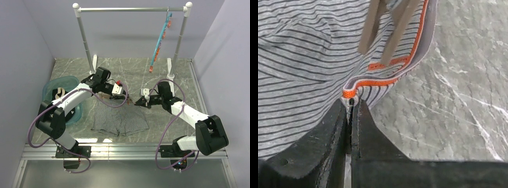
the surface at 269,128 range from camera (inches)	10.1
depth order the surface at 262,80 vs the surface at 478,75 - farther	surface at 478,75
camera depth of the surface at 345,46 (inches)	11.6
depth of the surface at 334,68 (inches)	11.2
